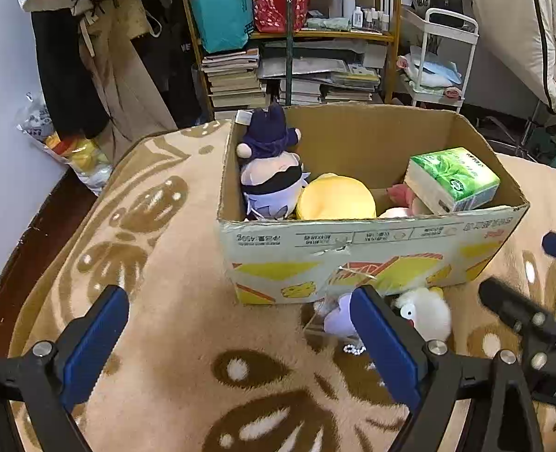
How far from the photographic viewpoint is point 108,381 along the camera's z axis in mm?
198

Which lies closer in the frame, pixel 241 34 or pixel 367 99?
pixel 241 34

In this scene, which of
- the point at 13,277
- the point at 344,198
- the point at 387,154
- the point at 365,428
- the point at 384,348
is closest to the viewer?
the point at 384,348

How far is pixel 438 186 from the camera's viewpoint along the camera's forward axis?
0.592ft

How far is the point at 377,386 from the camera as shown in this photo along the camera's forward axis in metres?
0.20

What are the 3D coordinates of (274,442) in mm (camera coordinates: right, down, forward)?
(4, 167, 174)

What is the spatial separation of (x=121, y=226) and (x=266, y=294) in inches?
8.53

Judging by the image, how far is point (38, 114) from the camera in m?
0.63

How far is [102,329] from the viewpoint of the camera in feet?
0.26

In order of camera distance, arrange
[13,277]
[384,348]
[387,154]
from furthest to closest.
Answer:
1. [13,277]
2. [387,154]
3. [384,348]

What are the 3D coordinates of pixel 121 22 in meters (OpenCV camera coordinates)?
(-0.462, -0.628, 0.616)

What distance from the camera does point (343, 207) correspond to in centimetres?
25.4

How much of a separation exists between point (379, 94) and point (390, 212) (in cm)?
92.0

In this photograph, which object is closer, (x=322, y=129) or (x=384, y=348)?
(x=384, y=348)

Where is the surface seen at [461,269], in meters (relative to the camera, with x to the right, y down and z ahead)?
(0.167, 0.041, 0.217)

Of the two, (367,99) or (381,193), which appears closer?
(381,193)

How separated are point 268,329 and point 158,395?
0.365 feet

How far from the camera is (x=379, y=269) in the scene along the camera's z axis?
0.20 meters

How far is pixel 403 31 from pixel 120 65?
97.7cm

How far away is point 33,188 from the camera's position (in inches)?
30.35

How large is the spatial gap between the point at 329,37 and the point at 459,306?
2.969ft

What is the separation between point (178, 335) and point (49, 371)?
0.19 meters

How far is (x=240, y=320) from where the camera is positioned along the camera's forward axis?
0.773 ft
